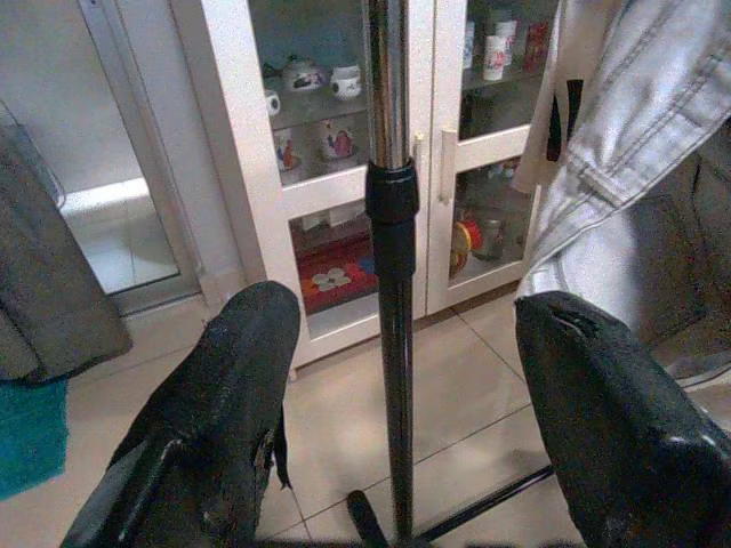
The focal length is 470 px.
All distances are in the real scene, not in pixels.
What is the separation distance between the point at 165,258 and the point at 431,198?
0.730 metres

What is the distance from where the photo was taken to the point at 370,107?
233mm

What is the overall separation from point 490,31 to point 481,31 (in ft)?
0.058

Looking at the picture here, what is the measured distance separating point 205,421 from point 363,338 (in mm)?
1029

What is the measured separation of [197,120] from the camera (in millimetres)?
957

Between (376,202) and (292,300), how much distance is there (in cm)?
16.9

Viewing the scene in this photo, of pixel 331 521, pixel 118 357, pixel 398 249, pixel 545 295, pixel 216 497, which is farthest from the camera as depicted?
pixel 118 357

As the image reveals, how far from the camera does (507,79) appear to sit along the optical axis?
2.959 ft

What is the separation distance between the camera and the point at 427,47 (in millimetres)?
760

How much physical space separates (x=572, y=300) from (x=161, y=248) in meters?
1.250

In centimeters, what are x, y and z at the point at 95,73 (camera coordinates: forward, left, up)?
(93.2, 54.9, 40.1)

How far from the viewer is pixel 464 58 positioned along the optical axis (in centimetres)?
89.0

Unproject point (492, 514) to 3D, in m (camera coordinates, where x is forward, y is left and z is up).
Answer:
(0.792, -0.212, -0.412)

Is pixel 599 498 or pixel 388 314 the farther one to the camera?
pixel 388 314

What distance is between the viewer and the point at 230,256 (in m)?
1.177

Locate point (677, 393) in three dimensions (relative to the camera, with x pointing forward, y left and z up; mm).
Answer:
(63, -42, -16)

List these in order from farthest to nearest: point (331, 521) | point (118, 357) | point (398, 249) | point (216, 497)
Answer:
1. point (118, 357)
2. point (331, 521)
3. point (398, 249)
4. point (216, 497)

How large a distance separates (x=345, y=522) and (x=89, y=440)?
548 millimetres

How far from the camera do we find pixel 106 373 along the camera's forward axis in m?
1.071

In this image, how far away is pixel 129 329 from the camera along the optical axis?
1186 mm

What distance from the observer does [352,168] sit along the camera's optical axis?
838 millimetres

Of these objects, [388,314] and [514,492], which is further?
[514,492]
